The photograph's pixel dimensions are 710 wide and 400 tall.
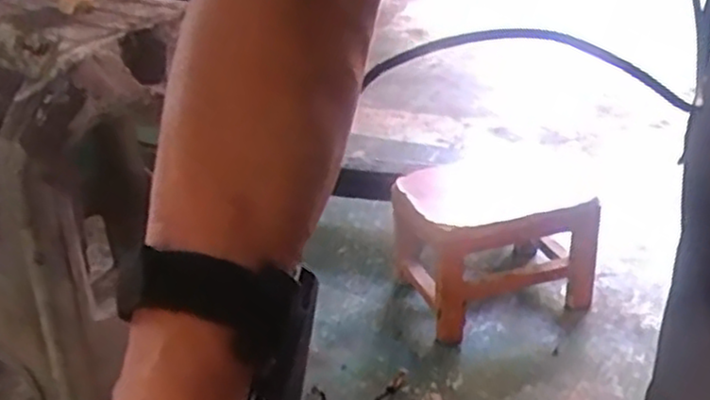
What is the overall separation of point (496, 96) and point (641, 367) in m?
0.95

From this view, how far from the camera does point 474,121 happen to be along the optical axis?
6.411 feet

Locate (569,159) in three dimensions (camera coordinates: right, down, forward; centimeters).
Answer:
(58.1, -10.8, 201.0)

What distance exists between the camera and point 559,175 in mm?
1999

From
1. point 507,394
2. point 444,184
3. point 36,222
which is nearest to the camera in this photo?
point 36,222

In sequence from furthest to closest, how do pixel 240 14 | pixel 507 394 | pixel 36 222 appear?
pixel 507 394
pixel 36 222
pixel 240 14

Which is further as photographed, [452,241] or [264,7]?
[452,241]

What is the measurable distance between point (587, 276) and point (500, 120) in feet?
2.53

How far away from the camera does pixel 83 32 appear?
3.184ft

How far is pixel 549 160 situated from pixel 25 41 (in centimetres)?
139.7

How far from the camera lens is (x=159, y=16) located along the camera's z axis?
3.353 feet

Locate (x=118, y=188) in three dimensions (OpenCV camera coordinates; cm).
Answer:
(-48.3, -2.4, 151.8)

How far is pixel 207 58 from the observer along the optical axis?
0.28m

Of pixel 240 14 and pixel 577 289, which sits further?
pixel 577 289

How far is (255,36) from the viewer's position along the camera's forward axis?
0.937ft

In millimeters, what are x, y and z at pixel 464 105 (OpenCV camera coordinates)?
(286, -249, 1950)

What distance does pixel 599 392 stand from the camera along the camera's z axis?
3.850ft

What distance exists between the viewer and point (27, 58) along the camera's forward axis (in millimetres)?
1006

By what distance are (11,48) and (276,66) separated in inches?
34.00

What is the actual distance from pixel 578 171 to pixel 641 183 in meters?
0.17

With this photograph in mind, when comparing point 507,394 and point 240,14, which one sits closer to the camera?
point 240,14

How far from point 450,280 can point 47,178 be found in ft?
2.17

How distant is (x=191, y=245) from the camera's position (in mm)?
264
